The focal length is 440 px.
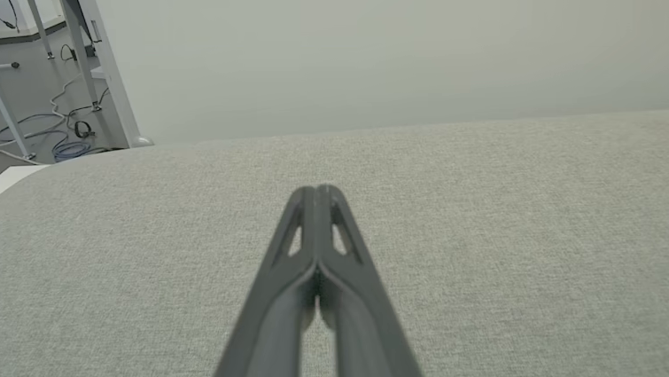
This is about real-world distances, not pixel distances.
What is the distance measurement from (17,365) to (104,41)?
58.9 centimetres

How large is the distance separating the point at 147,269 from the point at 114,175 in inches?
6.99

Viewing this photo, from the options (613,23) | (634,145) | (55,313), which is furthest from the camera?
(613,23)

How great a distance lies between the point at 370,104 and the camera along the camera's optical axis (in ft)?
2.38

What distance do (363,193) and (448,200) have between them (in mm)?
68

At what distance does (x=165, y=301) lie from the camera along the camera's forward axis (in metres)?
0.29

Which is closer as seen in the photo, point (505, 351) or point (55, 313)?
point (505, 351)

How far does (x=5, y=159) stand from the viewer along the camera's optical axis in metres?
1.34

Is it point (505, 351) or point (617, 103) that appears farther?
point (617, 103)

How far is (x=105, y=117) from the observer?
1.59 meters

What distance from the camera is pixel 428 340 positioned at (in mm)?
253

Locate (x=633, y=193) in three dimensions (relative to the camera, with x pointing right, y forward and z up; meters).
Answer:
(0.231, 0.349, -0.004)

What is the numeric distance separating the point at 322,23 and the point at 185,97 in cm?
27.6

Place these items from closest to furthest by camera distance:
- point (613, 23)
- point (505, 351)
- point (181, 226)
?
point (505, 351), point (181, 226), point (613, 23)

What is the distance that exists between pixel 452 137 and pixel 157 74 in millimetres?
520

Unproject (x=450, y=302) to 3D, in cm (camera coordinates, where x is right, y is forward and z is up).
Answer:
(7.1, 27.3, -6.9)

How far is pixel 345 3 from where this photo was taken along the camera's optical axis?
0.63 m

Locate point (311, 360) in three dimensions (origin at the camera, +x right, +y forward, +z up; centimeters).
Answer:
(-1.3, 23.6, -9.3)

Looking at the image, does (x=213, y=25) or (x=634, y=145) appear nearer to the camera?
(x=634, y=145)

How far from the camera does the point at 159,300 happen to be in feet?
0.94

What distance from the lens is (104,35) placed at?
2.224ft

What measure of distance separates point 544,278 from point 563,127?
0.25 metres

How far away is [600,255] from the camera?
29.7 cm
